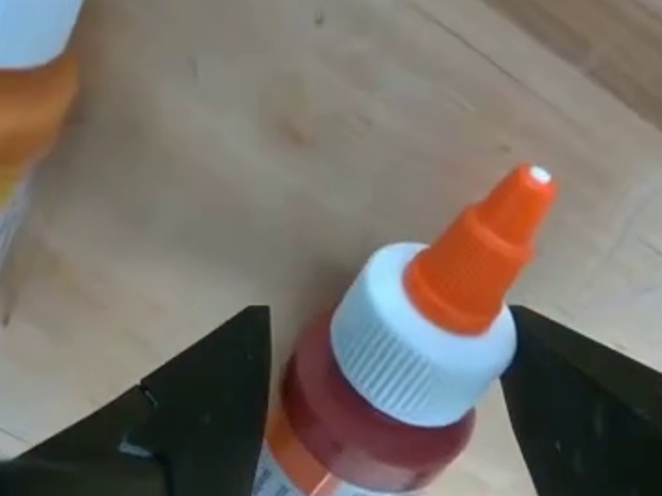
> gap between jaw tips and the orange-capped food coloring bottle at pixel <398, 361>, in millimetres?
23
